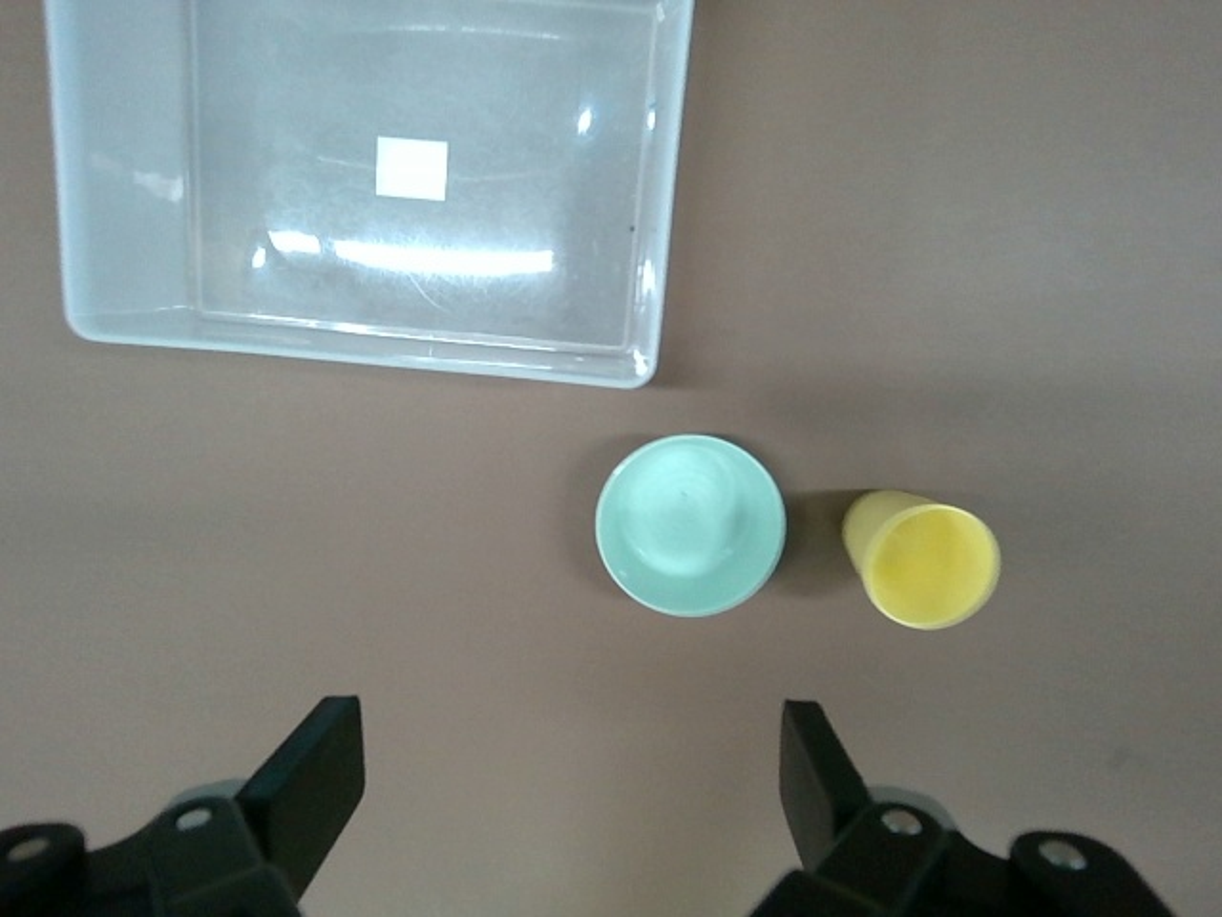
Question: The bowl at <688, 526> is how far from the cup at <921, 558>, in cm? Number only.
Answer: 15.5

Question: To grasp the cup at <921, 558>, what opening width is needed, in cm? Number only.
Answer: 9.3

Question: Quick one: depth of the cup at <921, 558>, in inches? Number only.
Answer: 19.2

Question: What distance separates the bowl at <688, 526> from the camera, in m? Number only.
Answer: 0.515

